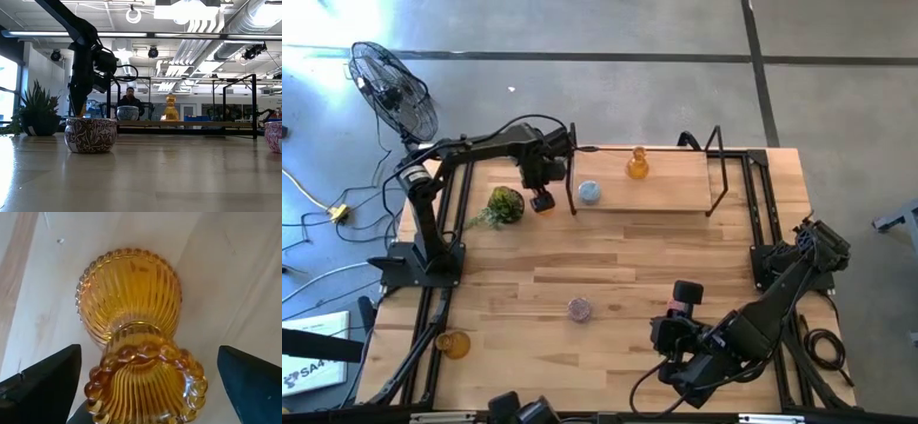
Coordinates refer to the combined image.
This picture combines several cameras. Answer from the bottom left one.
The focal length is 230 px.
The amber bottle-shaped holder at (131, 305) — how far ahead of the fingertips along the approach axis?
0.018 m
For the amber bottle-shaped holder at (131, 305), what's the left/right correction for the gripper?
0.010 m to the left
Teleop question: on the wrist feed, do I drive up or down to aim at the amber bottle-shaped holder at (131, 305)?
Up
